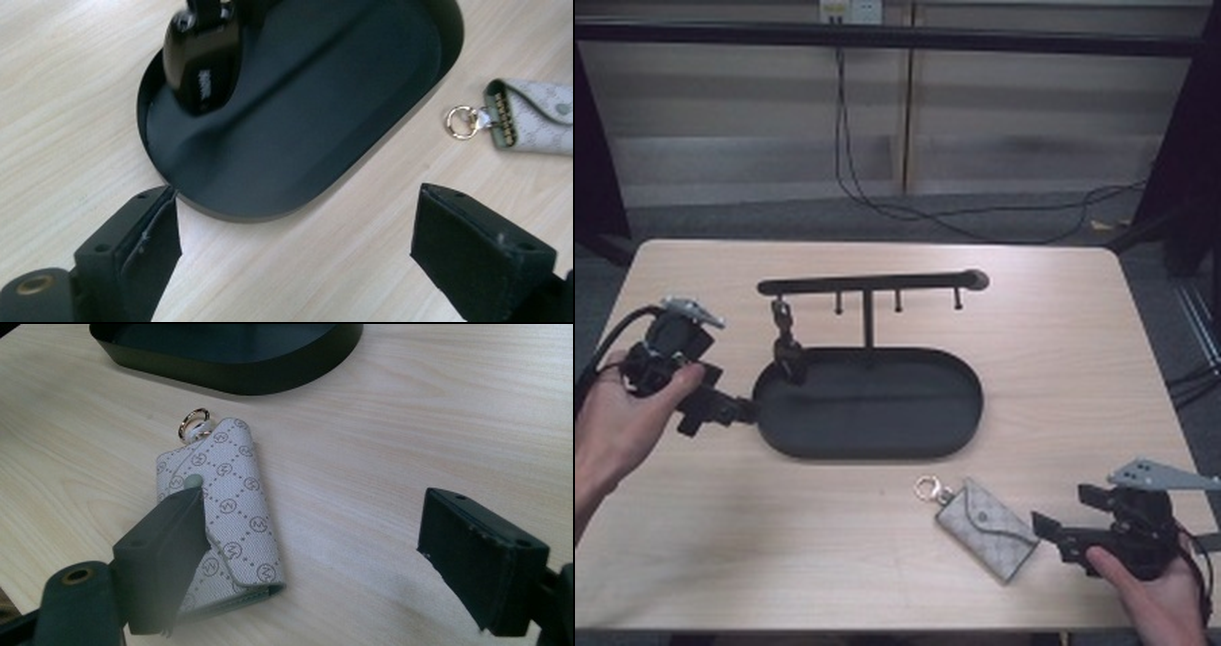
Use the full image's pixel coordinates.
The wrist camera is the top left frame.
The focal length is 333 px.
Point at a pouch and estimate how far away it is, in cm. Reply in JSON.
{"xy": [544, 115], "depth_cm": 27.1}
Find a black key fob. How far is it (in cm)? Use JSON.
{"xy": [201, 58], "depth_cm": 17.6}
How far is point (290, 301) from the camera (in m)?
0.226
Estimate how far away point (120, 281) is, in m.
0.065
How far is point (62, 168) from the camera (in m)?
0.228
